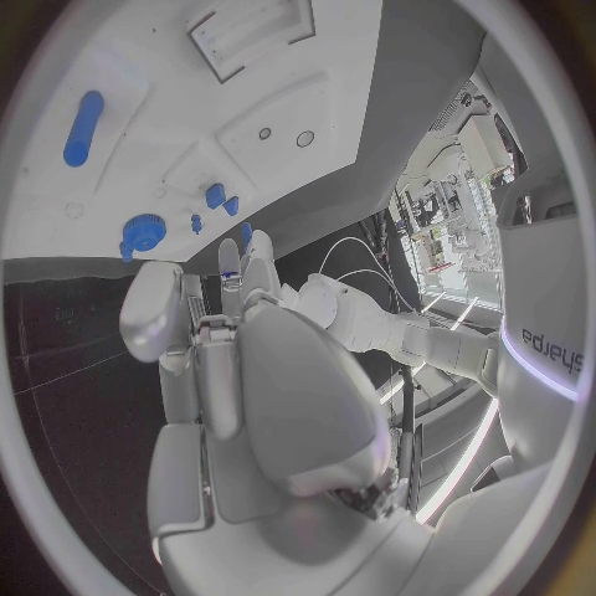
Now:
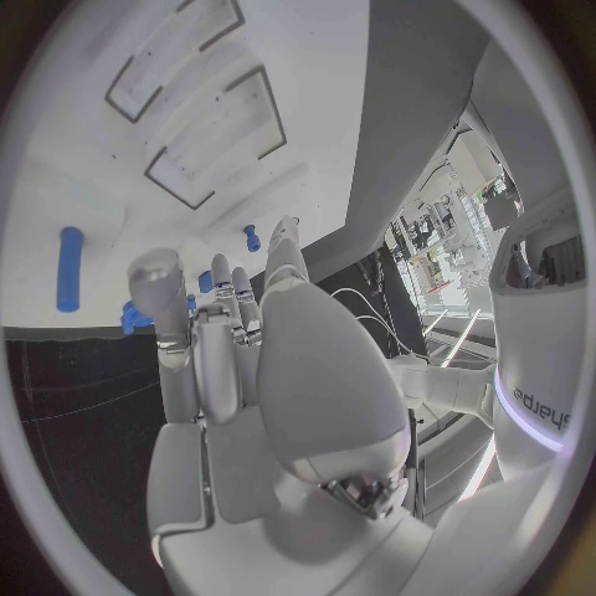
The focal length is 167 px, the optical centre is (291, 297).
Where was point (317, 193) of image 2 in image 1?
[333, 110]
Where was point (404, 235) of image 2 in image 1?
[408, 210]
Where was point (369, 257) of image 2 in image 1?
[373, 217]
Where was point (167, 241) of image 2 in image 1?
[181, 134]
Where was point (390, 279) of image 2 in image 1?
[393, 247]
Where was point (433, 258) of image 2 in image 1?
[436, 238]
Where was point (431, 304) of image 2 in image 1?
[430, 285]
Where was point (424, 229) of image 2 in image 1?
[428, 207]
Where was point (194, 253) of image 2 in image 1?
[206, 156]
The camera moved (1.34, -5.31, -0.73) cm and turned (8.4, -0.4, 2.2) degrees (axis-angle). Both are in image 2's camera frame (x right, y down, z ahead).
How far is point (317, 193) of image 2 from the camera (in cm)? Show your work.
Match in image 1: (333, 110)
Lens distortion: too large to triangulate
Depth ~ 16.3 cm
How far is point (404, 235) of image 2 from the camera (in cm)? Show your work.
Match in image 1: (408, 210)
Lens distortion: too large to triangulate
Depth ~ 258.0 cm
